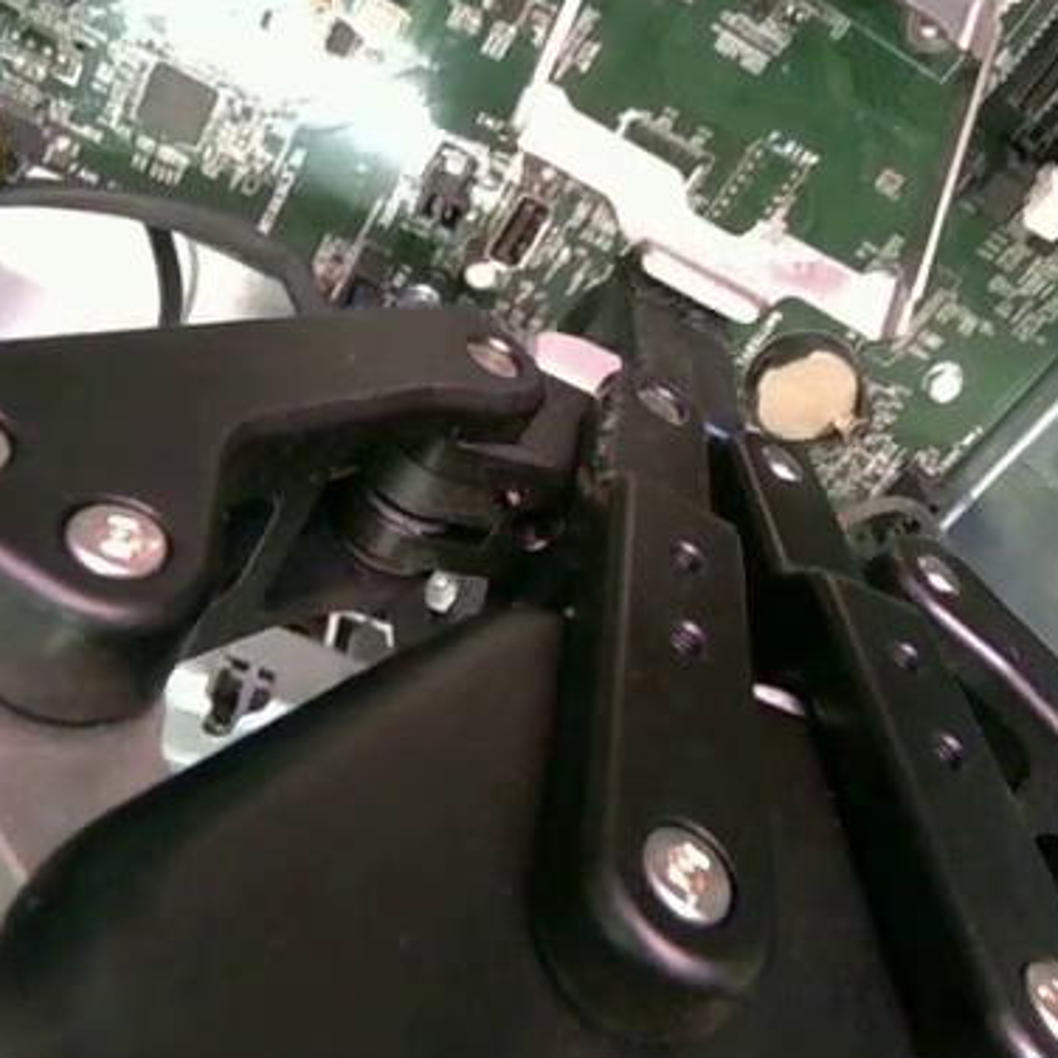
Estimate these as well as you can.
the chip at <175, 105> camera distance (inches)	7.3
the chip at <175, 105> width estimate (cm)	1.1
